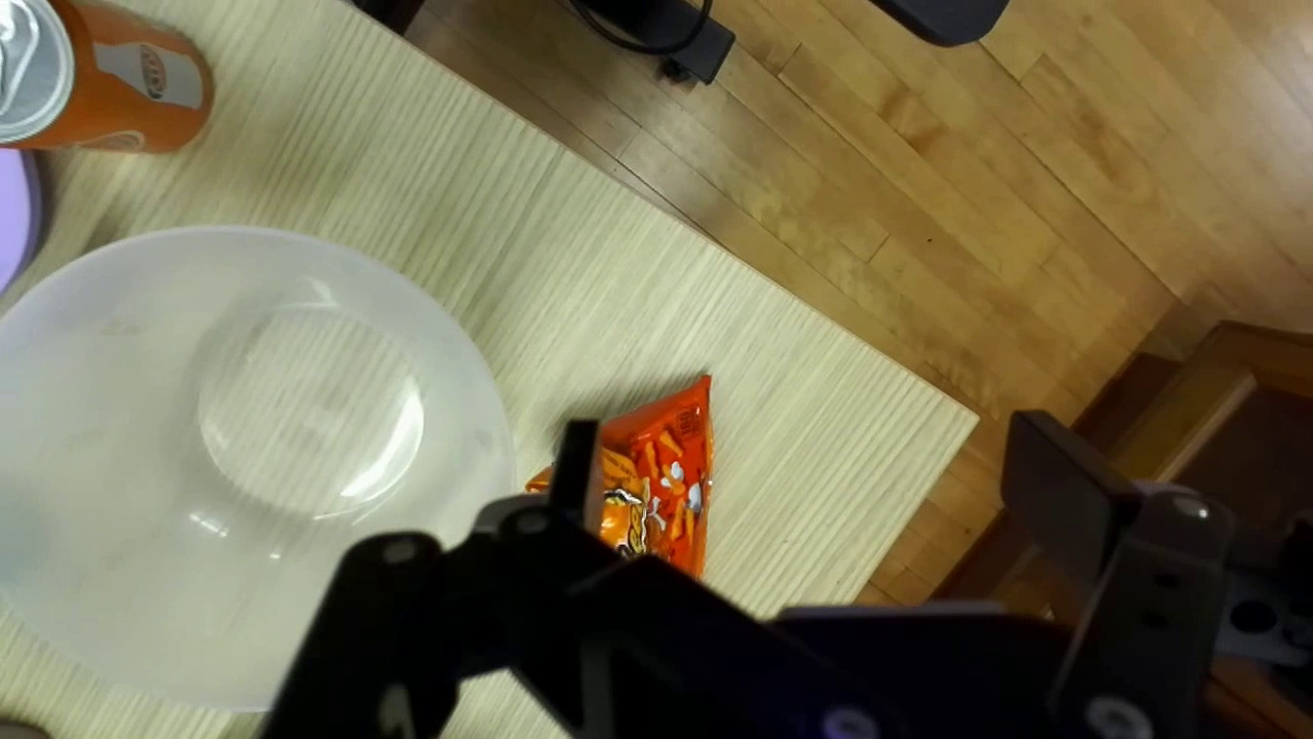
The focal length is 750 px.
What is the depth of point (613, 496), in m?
0.343
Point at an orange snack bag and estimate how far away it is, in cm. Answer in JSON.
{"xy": [659, 437], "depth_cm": 36.3}
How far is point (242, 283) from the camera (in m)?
0.343
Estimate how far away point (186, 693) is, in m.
0.303
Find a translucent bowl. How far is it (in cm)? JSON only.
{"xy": [252, 417], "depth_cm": 36.7}
